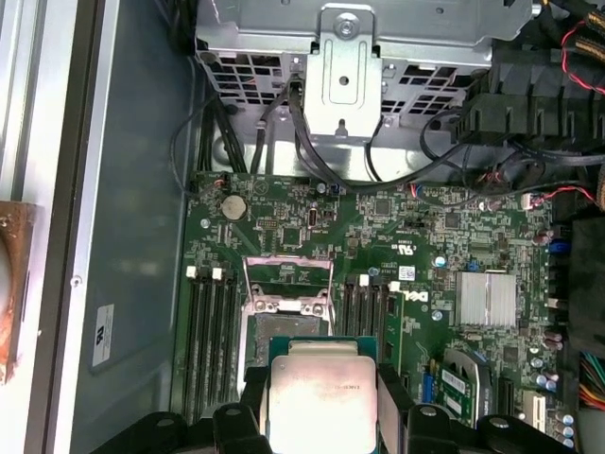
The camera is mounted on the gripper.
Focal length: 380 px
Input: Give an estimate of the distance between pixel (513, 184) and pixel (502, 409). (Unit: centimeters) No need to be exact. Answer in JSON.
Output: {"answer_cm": 18}
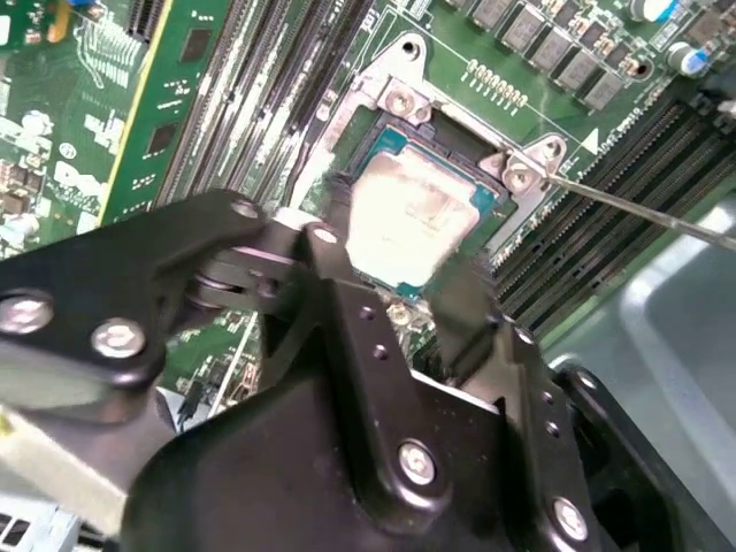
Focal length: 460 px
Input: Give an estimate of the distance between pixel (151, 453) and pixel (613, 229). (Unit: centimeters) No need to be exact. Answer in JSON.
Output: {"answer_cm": 16}
